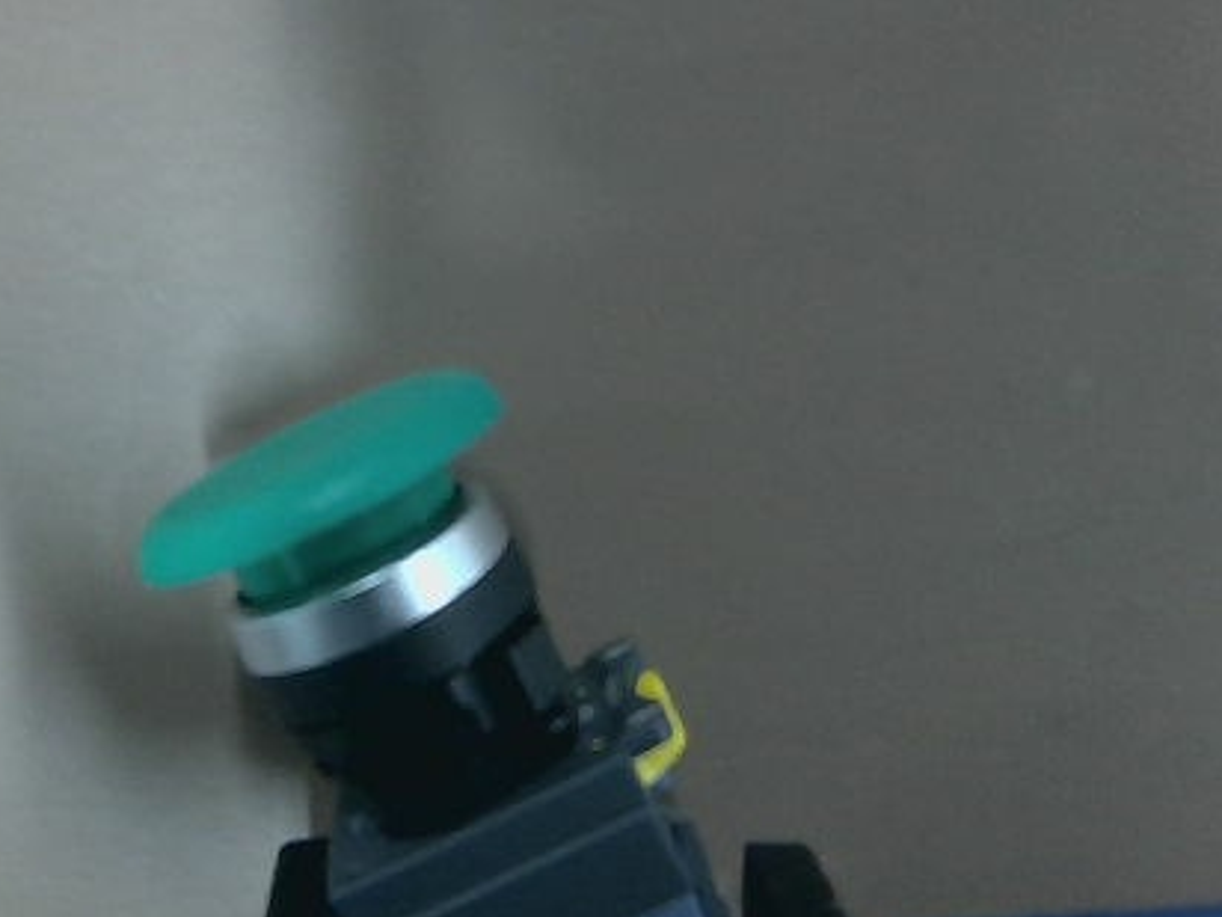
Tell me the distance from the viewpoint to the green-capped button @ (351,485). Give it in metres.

0.127 metres.

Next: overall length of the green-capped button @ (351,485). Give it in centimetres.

3.7 centimetres.

